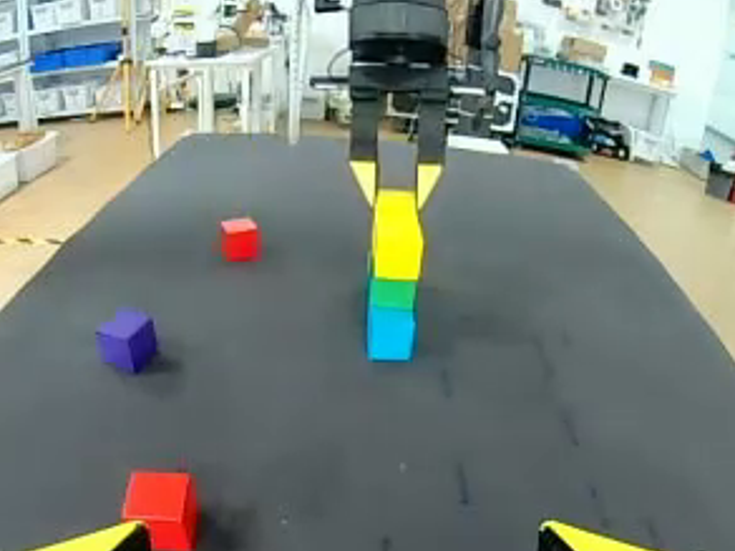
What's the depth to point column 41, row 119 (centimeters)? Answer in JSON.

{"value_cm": 415}

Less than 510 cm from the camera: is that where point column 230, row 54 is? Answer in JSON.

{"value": true}

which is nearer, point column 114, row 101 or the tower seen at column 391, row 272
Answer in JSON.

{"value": "tower seen at column 391, row 272"}

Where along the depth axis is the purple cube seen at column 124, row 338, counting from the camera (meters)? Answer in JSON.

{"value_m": 0.33}

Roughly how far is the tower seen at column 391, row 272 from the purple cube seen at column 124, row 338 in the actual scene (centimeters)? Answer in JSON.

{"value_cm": 19}

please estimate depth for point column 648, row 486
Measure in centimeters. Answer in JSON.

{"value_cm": 29}

